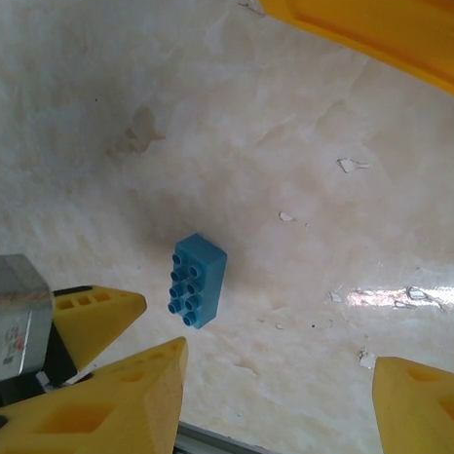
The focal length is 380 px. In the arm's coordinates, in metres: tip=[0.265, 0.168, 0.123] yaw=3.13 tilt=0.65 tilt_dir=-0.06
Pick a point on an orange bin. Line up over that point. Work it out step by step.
Orange bin: pixel (431, 42)
Where the gripper would land: (424, 227)
Error right in the picture ≈ 0.003 m
Error up in the picture ≈ 0.076 m
Picture right, in the arm's axes = (cos(yaw), sin(yaw)) = (cos(3.13), sin(3.13)) = (-1.000, 0.012)
Picture up, in the arm's axes = (-sin(yaw), cos(yaw)) = (-0.012, -1.000)
Move = error right × picture right + error up × picture up = 0.003 × (-1.000, 0.012) + 0.076 × (-0.012, -1.000) = (-0.004, -0.076) m
Goal = tip + move = (0.265, 0.168) + (-0.004, -0.076) = (0.261, 0.092) m
Distance to move = √((-0.004)² + (-0.076)²) = 0.076 m
Lined up to begin with (within 0.02 m)? 0.076 ≥ 0.02, so no
